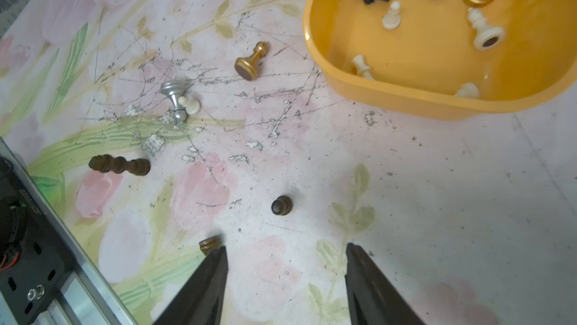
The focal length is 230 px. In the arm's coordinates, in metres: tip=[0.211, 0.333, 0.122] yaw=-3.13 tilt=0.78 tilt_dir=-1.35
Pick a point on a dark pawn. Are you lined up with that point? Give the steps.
Dark pawn: pixel (281, 206)
Going straight down, the gripper lands at: (308, 231)
Offset right in the image ≈ -0.019 m
Offset up in the image ≈ 0.019 m
Image right, in the arm's axes = (cos(yaw), sin(yaw)) = (cos(-3.13), sin(-3.13)) = (-1.000, -0.012)
Image up, in the arm's axes = (-sin(yaw), cos(yaw)) = (0.012, -1.000)
Move = offset right · image right + offset up · image up = -0.019 · (-1.000, -0.012) + 0.019 · (0.012, -1.000) = (0.019, -0.019) m
New position = tip + move = (0.211, 0.333) + (0.019, -0.019) = (0.230, 0.314) m
Distance to move = √(0.019² + (-0.019)²) = 0.027 m
Lined up (within 0.02 m)? 0.027 ≥ 0.02, so no
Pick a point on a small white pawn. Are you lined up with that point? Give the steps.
Small white pawn: pixel (189, 104)
Going straight down, the gripper lands at: (308, 231)
Offset right in the image ≈ -0.122 m
Offset up in the image ≈ 0.113 m
Image right, in the arm's axes = (cos(yaw), sin(yaw)) = (cos(-3.13), sin(-3.13)) = (-1.000, -0.012)
Image up, in the arm's axes = (-sin(yaw), cos(yaw)) = (0.012, -1.000)
Move = offset right · image right + offset up · image up = -0.122 · (-1.000, -0.012) + 0.113 · (0.012, -1.000) = (0.123, -0.112) m
New position = tip + move = (0.211, 0.333) + (0.123, -0.112) = (0.334, 0.221) m
Distance to move = √(0.123² + (-0.112)²) = 0.166 m
Lined up (within 0.02 m)? 0.166 ≥ 0.02, so no
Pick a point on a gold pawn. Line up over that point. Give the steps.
Gold pawn: pixel (252, 61)
Going straight down, the gripper lands at: (308, 231)
Offset right in the image ≈ -0.051 m
Offset up in the image ≈ 0.149 m
Image right, in the arm's axes = (cos(yaw), sin(yaw)) = (cos(-3.13), sin(-3.13)) = (-1.000, -0.012)
Image up, in the arm's axes = (-sin(yaw), cos(yaw)) = (0.012, -1.000)
Move = offset right · image right + offset up · image up = -0.051 · (-1.000, -0.012) + 0.149 · (0.012, -1.000) = (0.053, -0.148) m
New position = tip + move = (0.211, 0.333) + (0.053, -0.148) = (0.264, 0.185) m
Distance to move = √(0.053² + (-0.148)²) = 0.157 m
Already lined up (within 0.02 m)? 0.157 ≥ 0.02, so no
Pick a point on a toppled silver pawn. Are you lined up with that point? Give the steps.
Toppled silver pawn: pixel (172, 97)
Going straight down, the gripper lands at: (308, 231)
Offset right in the image ≈ -0.139 m
Offset up in the image ≈ 0.121 m
Image right, in the arm's axes = (cos(yaw), sin(yaw)) = (cos(-3.13), sin(-3.13)) = (-1.000, -0.012)
Image up, in the arm's axes = (-sin(yaw), cos(yaw)) = (0.012, -1.000)
Move = offset right · image right + offset up · image up = -0.139 · (-1.000, -0.012) + 0.121 · (0.012, -1.000) = (0.140, -0.119) m
New position = tip + move = (0.211, 0.333) + (0.140, -0.119) = (0.351, 0.214) m
Distance to move = √(0.140² + (-0.119)²) = 0.184 m
Lined up (within 0.02 m)? 0.184 ≥ 0.02, so no
